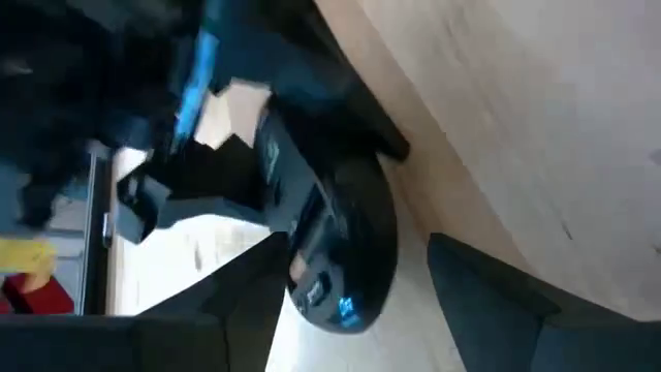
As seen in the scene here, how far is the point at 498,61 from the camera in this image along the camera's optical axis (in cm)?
12.6

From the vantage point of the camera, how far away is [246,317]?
63 millimetres

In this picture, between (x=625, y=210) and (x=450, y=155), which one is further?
(x=450, y=155)

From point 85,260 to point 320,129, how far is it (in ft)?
1.374

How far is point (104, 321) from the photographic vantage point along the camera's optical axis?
0.035 m

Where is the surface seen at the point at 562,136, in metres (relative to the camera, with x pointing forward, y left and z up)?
(0.106, -0.073, 0.017)

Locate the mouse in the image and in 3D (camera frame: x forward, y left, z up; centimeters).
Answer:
(336, 248), at (9.4, -0.1, -1.7)

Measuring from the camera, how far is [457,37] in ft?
0.459

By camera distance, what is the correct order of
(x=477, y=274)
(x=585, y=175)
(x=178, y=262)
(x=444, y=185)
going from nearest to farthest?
(x=477, y=274), (x=585, y=175), (x=444, y=185), (x=178, y=262)

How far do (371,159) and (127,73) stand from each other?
86 mm

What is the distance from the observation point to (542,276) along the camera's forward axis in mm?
102

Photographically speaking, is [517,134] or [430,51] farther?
[430,51]

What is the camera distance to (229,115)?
26.5 centimetres

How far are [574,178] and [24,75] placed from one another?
0.526 feet

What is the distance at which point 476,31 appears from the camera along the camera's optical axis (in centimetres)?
13.4

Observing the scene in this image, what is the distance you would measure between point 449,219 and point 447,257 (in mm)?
38

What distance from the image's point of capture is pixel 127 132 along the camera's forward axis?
0.124 metres

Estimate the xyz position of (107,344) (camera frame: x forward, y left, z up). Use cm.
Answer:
(3.6, 2.4, -1.7)
